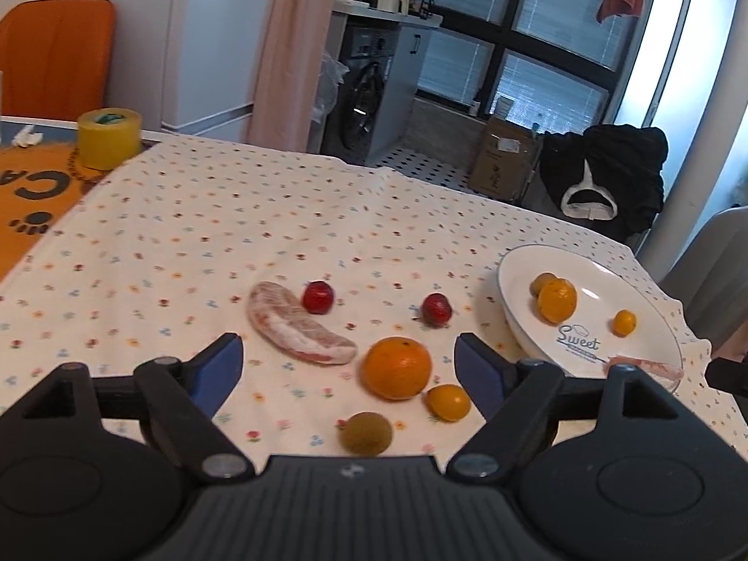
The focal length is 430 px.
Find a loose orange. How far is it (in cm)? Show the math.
Position in the image: (396, 368)
Endpoints: (362, 361), (430, 378)
Span in pixels = sqrt((430 - 362)^2 + (378 - 361)^2) = 70 px
True span ≈ 4.5 cm
Depth = focal length * true span / span in pixels = 430 * 4.5 / 70 = 27.6 cm
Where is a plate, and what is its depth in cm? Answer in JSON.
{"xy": [649, 309], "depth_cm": 36.9}
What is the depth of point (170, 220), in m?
0.38
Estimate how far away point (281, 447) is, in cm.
22.0
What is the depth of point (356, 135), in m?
2.04
